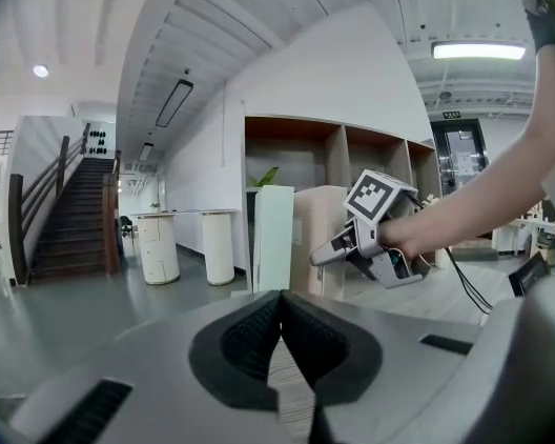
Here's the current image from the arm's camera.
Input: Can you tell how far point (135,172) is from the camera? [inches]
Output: 132.1 inches
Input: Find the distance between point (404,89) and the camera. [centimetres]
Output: 63.2 centimetres
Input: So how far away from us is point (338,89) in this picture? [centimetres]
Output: 88.9 centimetres
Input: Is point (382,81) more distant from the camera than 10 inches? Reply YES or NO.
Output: YES
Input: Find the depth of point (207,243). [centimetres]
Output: 147.2 centimetres
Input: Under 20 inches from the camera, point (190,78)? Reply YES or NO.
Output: NO
